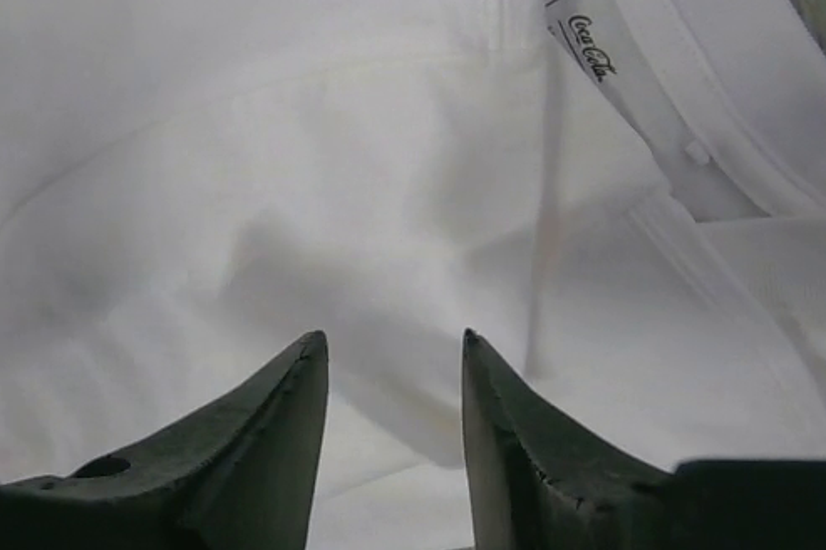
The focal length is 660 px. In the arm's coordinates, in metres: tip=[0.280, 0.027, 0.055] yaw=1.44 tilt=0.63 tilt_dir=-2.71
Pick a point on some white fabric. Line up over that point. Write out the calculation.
White fabric: pixel (195, 119)
Spot straight below the gripper: (457, 281)
Gap right in the picture ≈ -0.084 m
Gap up in the picture ≈ 0.042 m
Picture right, in the arm's axes = (cos(yaw), sin(yaw)) = (cos(1.44), sin(1.44)) = (0.130, 0.991)
Picture up, in the arm's axes = (-sin(yaw), cos(yaw)) = (-0.991, 0.130)
Move = gap right × picture right + gap up × picture up = -0.084 × (0.130, 0.991) + 0.042 × (-0.991, 0.130) = (-0.053, -0.078) m
Goal = tip + move = (0.280, 0.027) + (-0.053, -0.078) = (0.227, -0.051) m
Distance to move = √((-0.053)² + (-0.078)²) = 0.094 m
Already lined up (within 0.02 m)? 0.094 ≥ 0.02, so no
